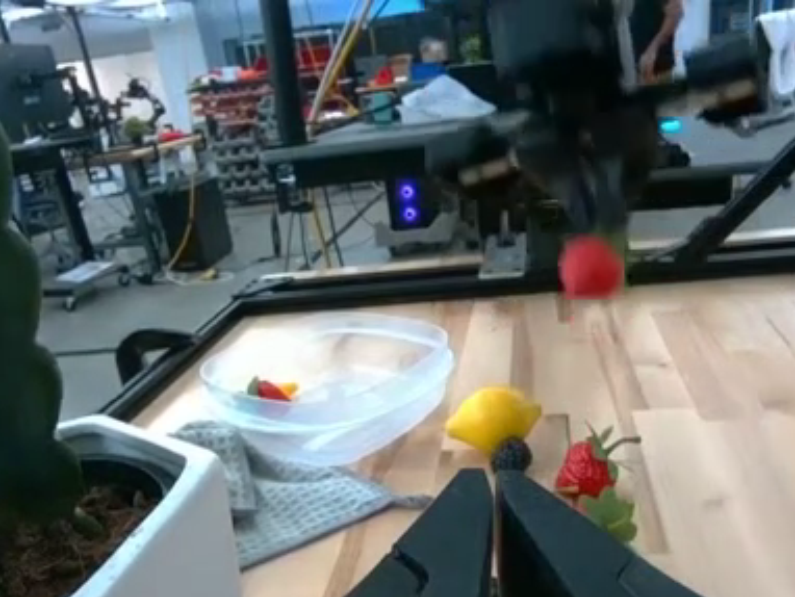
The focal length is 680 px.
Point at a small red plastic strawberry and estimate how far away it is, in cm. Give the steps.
Location: (587, 475)
Endpoints: (571, 448), (618, 476)
Size in the image = √((618 − 571)² + (476 − 448)²) = 55 px
True size ≈ 2.9 cm
Distance = focal length × true size ÷ size in the image = 680 × 2.9 ÷ 55 = 35.9 cm
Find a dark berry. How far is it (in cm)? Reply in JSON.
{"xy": [510, 456], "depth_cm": 41.4}
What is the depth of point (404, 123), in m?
1.30
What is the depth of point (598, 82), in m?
0.35
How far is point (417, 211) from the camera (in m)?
3.48
